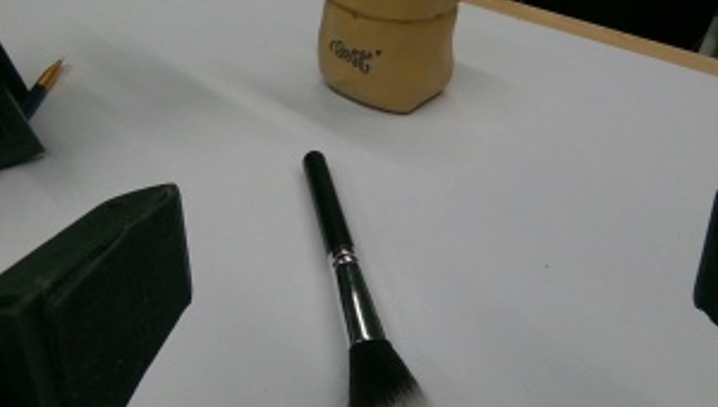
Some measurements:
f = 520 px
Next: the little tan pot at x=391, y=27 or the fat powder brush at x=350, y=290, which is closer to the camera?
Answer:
the fat powder brush
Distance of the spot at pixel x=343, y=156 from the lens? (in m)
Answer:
0.274 m
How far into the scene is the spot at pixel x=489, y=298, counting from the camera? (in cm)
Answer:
20.1 cm
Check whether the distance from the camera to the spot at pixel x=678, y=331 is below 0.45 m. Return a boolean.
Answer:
true
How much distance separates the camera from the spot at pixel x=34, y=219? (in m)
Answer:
0.237 m
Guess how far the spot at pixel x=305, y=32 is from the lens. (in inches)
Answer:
16.1 in
